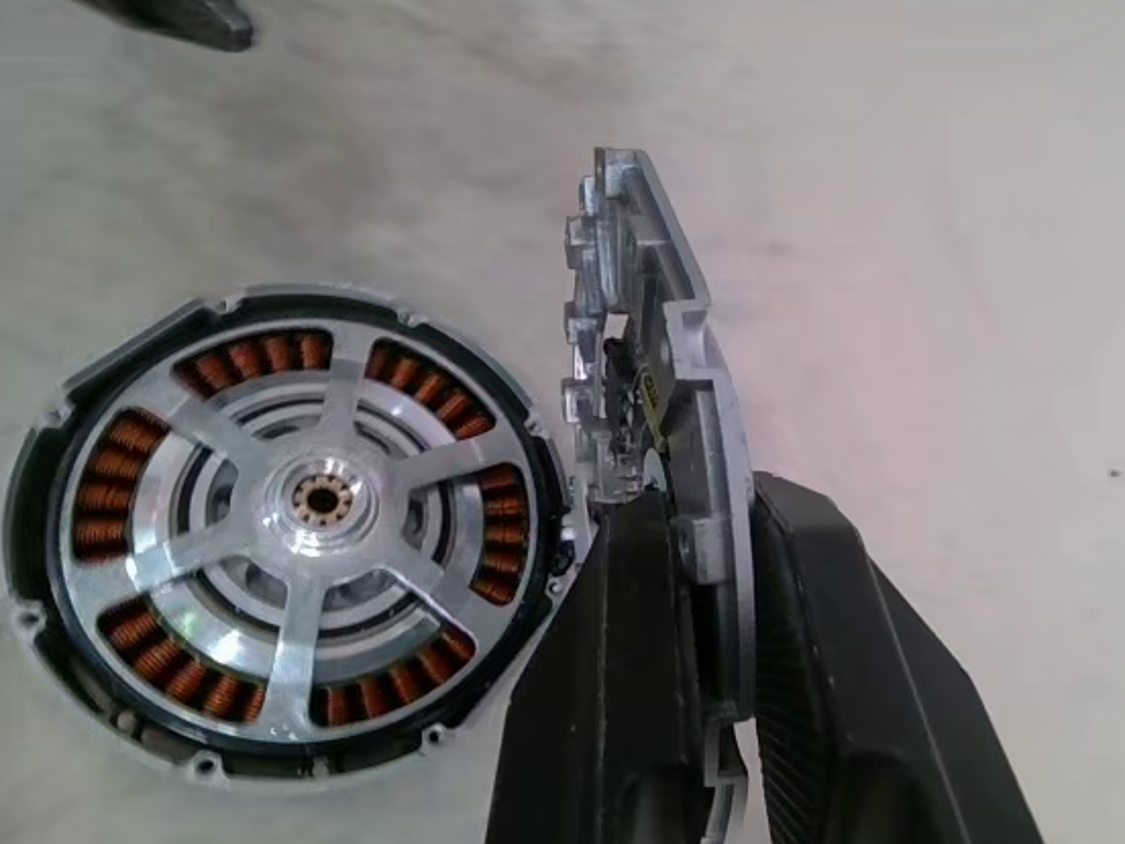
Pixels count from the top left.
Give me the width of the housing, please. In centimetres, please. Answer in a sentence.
The estimated width of the housing is 9.8 cm.
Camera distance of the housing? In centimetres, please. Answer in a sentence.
The camera depth at the housing is 15.0 cm.
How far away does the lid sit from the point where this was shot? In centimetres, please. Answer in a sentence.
From the lens, the lid is about 9.8 cm away.
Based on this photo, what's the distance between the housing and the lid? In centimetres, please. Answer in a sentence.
The housing and the lid are 8.8 cm apart.
